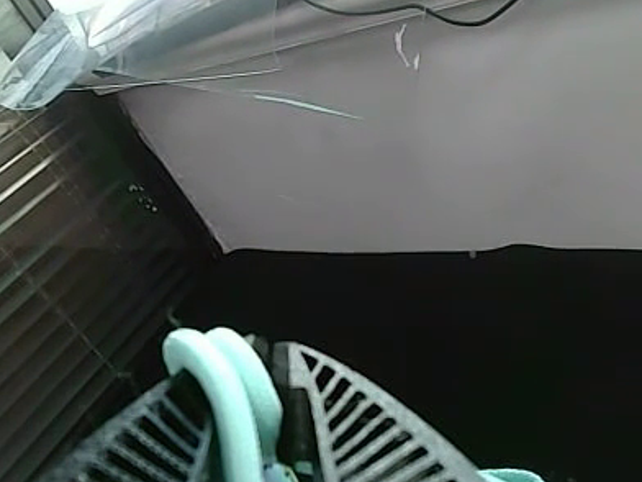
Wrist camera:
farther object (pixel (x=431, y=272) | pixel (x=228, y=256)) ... Pixel (x=228, y=256)
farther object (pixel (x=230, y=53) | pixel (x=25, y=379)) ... Pixel (x=25, y=379)
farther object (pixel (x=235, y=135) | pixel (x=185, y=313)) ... Pixel (x=185, y=313)
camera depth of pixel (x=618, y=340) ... 52 cm
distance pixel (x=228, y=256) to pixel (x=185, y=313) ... 9 cm
